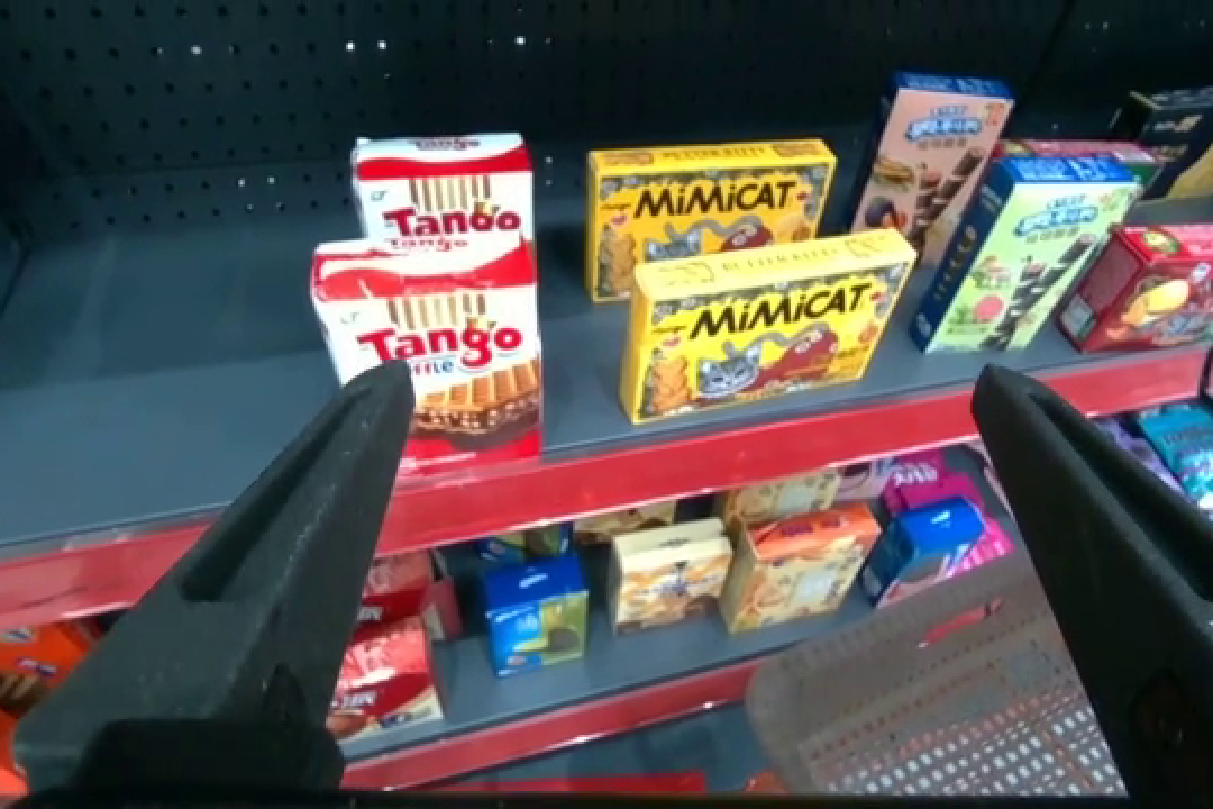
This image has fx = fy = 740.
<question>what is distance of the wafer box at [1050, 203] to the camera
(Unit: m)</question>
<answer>0.458</answer>
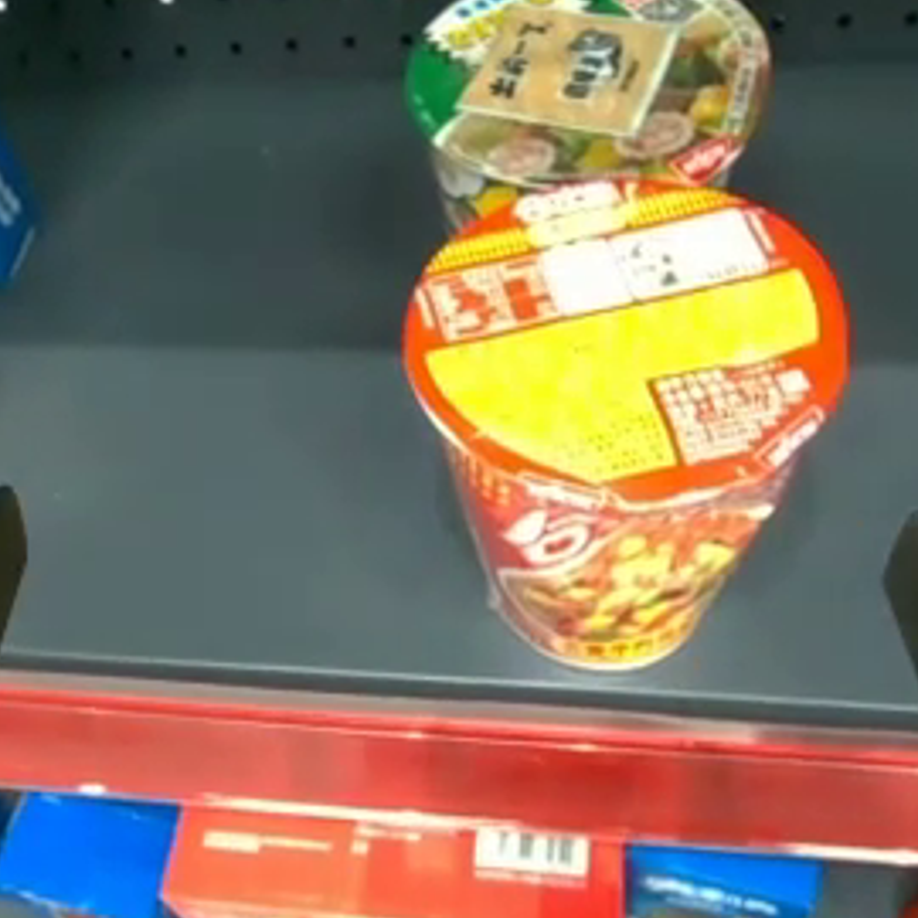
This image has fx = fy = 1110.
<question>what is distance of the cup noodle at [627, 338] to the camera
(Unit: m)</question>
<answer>0.238</answer>
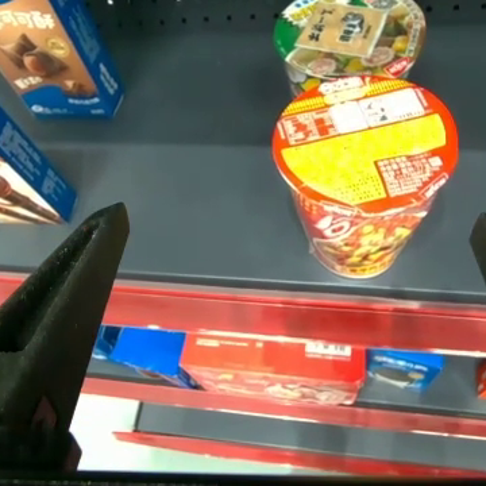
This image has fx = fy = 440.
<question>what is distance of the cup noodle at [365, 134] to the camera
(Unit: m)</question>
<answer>0.228</answer>
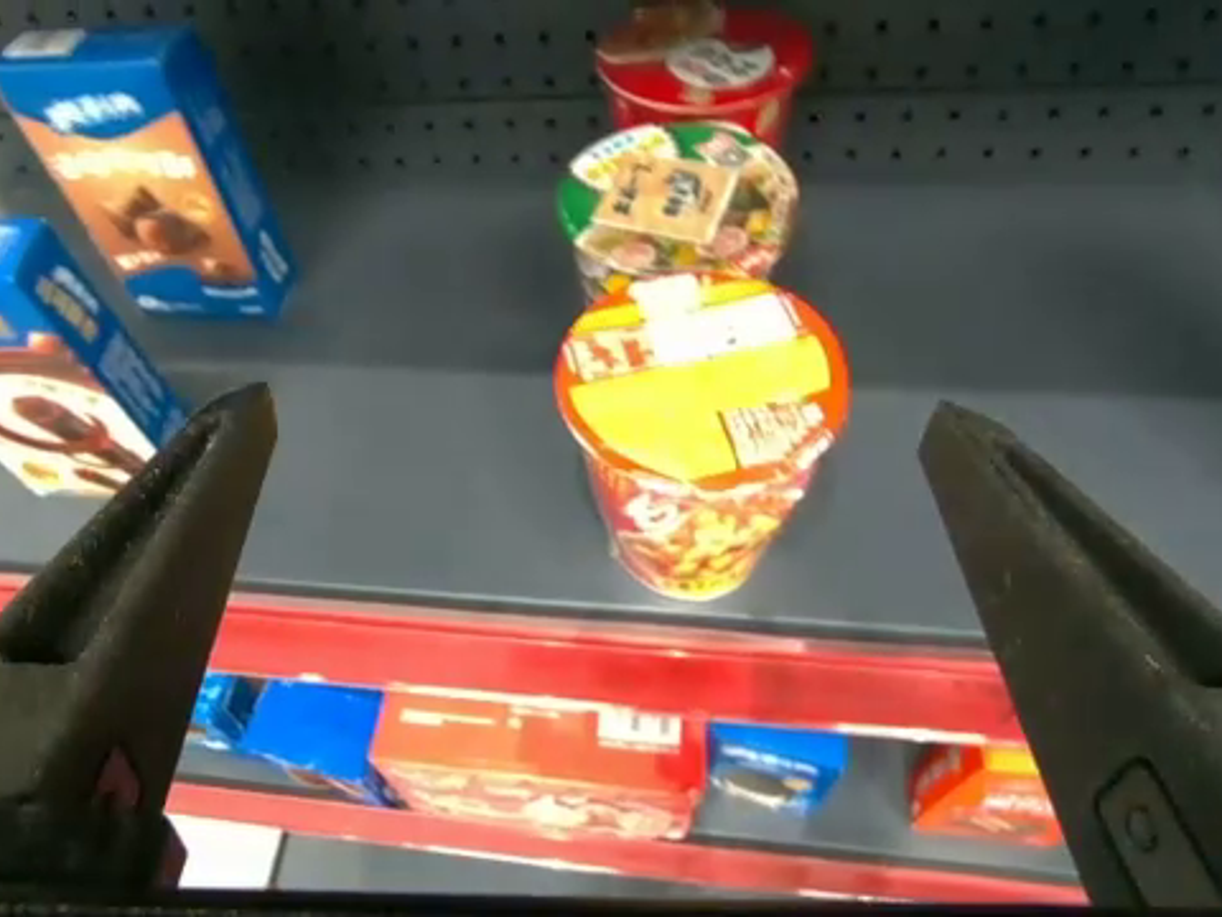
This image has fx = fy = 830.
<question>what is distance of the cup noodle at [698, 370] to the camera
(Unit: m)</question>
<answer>0.273</answer>
